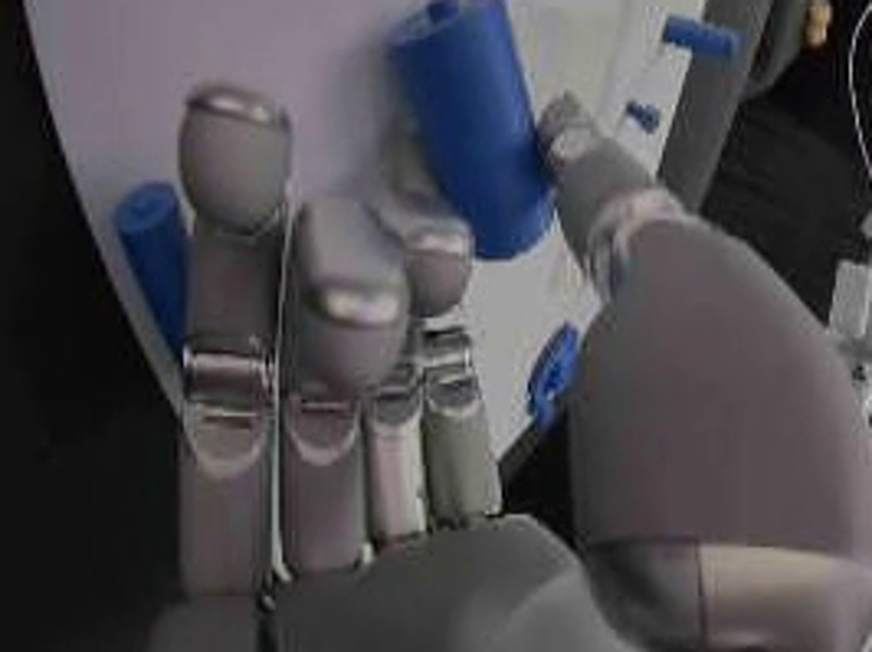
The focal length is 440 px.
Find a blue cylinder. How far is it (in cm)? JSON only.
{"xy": [473, 113], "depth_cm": 11.6}
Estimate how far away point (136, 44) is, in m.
0.065
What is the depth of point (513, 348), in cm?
28.5
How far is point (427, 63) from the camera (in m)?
0.109
